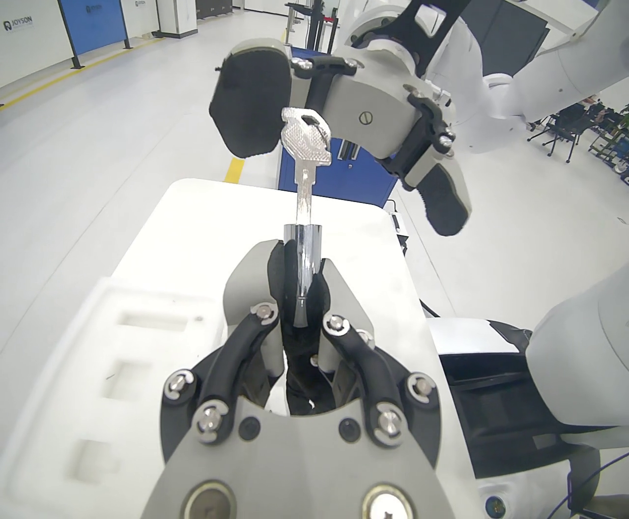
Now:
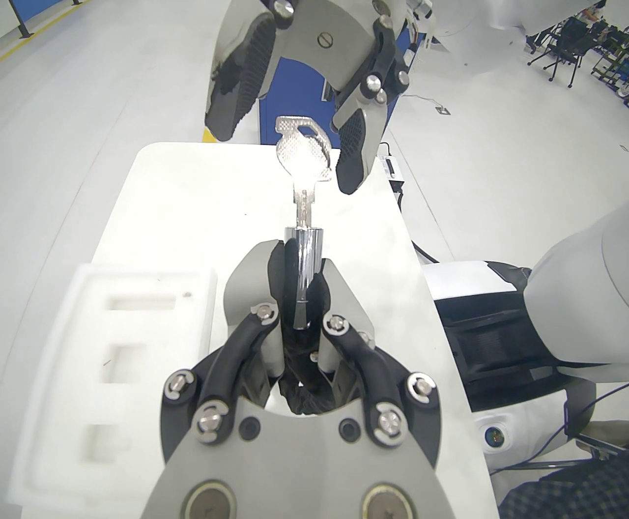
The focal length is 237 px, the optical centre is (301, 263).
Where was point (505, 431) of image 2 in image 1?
[507, 502]
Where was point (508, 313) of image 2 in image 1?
[510, 375]
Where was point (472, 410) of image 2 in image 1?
[475, 475]
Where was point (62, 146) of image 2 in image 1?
[94, 169]
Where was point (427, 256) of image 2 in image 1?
[431, 311]
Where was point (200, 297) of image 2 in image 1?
[211, 323]
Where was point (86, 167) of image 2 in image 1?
[113, 191]
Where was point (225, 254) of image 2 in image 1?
hidden
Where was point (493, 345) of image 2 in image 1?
[496, 408]
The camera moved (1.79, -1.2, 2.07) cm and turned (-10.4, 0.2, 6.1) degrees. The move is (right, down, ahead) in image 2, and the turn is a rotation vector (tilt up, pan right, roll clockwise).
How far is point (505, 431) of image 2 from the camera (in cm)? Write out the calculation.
Same point in image 1: (507, 502)
Lens distortion: too large to triangulate
Depth by eye ~ 52.1 cm
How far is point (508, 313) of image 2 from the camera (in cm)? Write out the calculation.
Same point in image 1: (510, 375)
Lens distortion: too large to triangulate
Depth by eye ~ 69.9 cm
